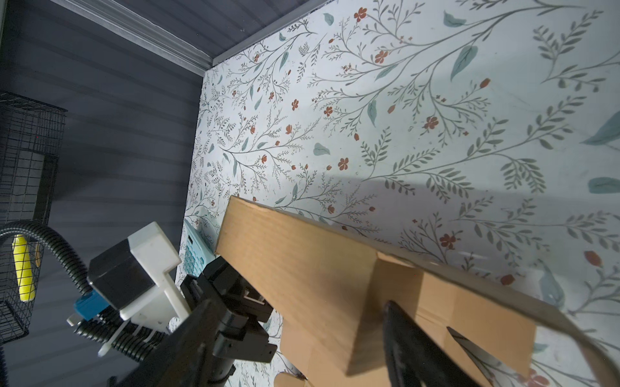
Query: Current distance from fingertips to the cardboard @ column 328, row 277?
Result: Approximately 0.019 m.
